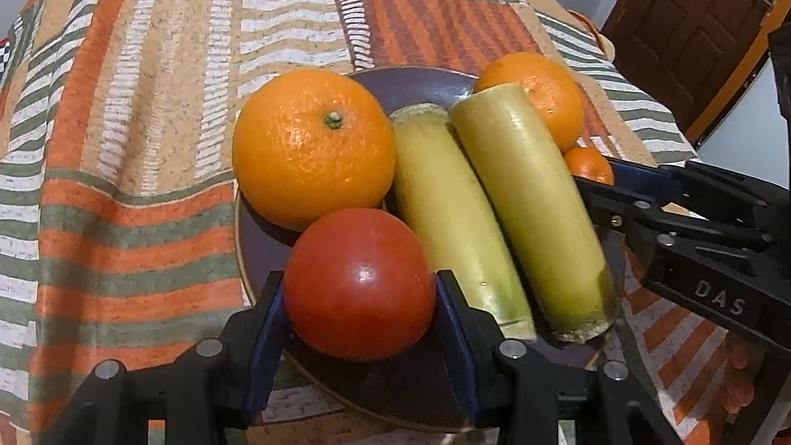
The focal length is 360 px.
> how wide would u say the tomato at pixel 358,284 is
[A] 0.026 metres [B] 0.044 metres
[B]
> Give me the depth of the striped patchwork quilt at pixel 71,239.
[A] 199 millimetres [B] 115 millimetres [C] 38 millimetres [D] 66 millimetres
[B]
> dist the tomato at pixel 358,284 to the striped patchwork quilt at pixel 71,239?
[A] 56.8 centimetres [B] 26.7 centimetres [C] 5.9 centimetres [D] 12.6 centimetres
[D]
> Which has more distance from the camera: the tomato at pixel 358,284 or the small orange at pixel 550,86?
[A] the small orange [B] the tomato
[A]
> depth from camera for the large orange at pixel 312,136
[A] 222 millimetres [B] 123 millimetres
[B]
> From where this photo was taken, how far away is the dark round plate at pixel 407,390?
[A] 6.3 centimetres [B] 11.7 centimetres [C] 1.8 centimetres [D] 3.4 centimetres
[B]
